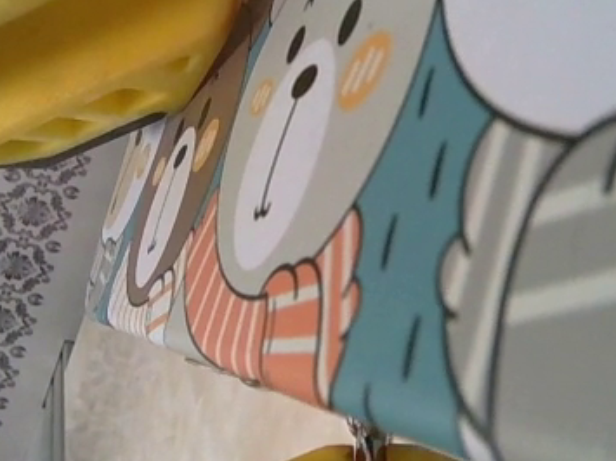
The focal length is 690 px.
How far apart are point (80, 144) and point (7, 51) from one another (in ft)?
0.086

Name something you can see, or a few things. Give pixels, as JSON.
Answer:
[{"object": "tin", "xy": [384, 198]}]

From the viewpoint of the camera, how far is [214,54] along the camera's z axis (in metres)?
0.098

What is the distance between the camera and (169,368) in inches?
13.95

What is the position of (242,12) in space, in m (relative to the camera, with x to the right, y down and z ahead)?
(-0.010, -0.034, 0.106)

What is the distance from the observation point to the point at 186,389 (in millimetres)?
318

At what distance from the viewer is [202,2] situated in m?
0.090

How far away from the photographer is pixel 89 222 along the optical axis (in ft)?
2.363

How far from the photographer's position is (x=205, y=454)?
0.273 metres

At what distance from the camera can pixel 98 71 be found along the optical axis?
0.097 meters

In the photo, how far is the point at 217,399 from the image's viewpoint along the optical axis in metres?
0.279

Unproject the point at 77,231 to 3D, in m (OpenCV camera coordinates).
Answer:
(-0.234, 0.001, 0.719)
